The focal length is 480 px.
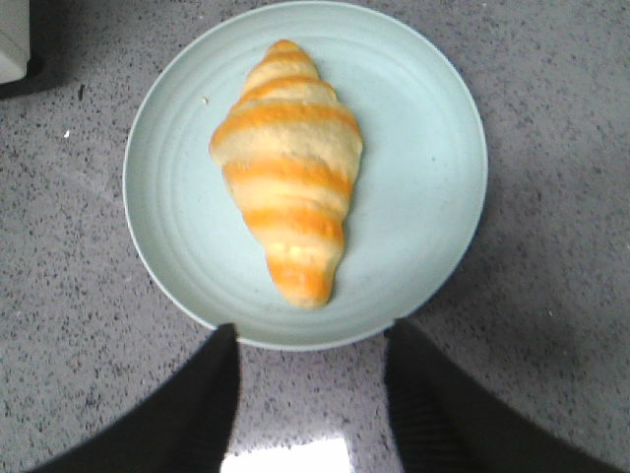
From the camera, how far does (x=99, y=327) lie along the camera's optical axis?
282 mm

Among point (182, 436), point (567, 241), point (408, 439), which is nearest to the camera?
point (182, 436)

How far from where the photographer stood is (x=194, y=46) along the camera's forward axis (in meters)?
0.29

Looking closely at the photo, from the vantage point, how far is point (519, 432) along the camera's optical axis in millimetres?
70

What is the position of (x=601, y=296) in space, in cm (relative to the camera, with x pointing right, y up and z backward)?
(15.2, -3.7, -25.6)

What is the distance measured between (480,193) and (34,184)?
0.884 ft

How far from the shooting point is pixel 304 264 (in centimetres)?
24.9

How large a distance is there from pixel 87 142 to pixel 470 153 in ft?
0.78

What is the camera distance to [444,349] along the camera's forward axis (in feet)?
0.85

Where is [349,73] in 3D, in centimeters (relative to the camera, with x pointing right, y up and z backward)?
(2.3, 9.4, -30.1)

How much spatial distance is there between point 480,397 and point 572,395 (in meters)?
0.20

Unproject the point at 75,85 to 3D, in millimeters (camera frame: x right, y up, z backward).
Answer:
(-158, 93, -326)

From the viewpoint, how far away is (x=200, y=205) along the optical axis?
0.955 ft

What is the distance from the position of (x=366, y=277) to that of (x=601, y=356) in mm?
125

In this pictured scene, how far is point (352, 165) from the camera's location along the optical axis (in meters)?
0.26

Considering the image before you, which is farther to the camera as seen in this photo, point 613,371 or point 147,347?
point 147,347

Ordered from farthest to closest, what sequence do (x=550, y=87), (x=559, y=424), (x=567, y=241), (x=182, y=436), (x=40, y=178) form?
(x=40, y=178), (x=550, y=87), (x=567, y=241), (x=559, y=424), (x=182, y=436)

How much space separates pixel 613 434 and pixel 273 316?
17.9cm

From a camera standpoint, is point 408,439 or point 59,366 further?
point 59,366

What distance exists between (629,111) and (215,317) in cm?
26.0

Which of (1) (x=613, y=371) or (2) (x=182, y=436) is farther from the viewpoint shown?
(1) (x=613, y=371)

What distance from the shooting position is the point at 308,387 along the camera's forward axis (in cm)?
26.0

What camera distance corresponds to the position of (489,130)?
0.939 feet
